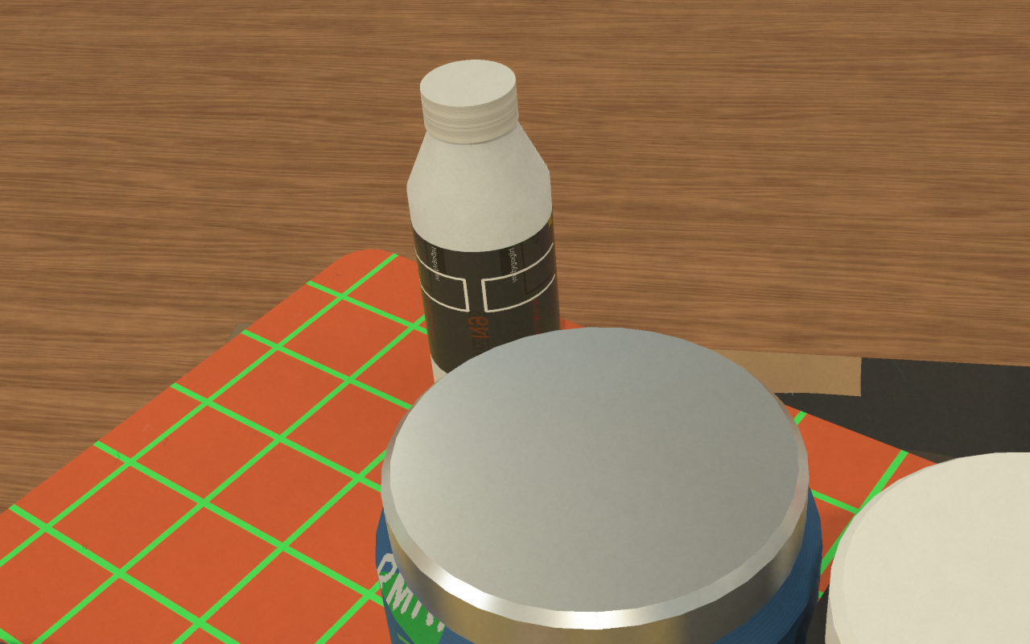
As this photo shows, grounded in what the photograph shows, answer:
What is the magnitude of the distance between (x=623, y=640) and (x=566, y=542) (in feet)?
0.069

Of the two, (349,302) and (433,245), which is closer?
(433,245)

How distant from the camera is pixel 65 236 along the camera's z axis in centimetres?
202.6

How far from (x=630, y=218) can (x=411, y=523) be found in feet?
5.628

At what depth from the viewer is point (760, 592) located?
24.9 centimetres

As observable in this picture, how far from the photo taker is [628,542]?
24.9 centimetres

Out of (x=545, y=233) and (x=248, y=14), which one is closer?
(x=545, y=233)

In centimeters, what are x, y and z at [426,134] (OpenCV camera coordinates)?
(-2.8, -6.0, 44.5)

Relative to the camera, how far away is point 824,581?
42.0 centimetres

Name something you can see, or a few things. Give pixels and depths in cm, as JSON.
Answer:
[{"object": "bottle", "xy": [480, 217], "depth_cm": 43.9}]

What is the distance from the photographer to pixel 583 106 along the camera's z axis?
220.9 centimetres

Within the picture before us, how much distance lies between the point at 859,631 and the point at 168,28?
249.6cm

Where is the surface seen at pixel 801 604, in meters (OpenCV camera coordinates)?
(0.053, 0.052, 0.260)

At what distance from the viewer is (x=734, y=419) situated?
0.895ft

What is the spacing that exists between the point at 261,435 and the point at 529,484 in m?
0.246

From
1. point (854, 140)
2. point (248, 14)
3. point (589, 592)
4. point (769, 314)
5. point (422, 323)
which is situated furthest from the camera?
point (248, 14)

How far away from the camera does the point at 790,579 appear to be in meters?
0.261

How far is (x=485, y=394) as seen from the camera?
0.284 metres
